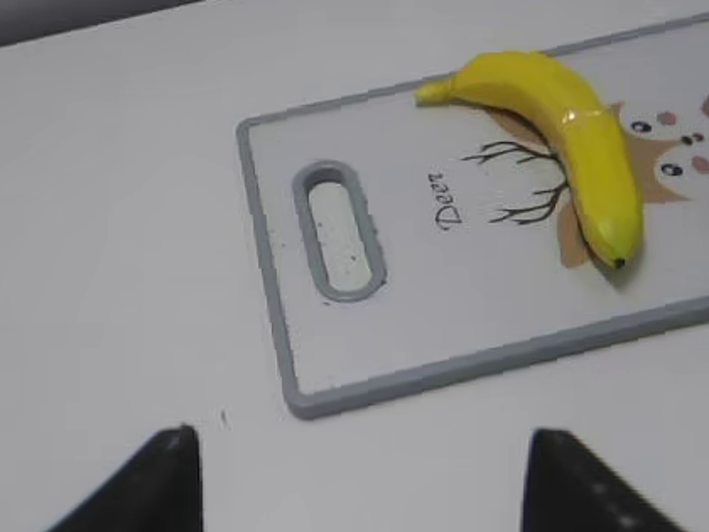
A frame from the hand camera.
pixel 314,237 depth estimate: 467 millimeters
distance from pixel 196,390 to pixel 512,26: 343 millimeters
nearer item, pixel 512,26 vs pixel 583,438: pixel 583,438
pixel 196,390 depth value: 417 millimeters
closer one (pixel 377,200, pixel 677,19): pixel 377,200
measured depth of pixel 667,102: 511 millimeters
